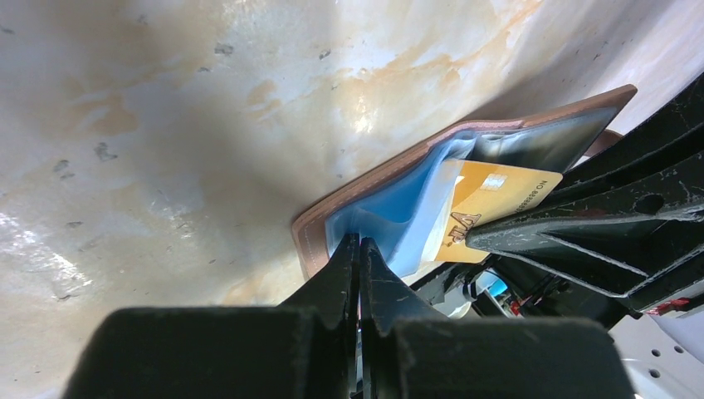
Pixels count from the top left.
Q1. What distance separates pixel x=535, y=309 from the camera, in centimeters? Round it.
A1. 42 cm.

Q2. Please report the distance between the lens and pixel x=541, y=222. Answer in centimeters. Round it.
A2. 17 cm.

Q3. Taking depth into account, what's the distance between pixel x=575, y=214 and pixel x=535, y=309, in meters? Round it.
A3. 0.31 m.

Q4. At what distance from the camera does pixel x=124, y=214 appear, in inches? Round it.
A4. 3 in.

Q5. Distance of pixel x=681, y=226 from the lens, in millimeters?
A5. 147 mm.

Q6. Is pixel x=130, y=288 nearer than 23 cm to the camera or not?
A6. Yes.

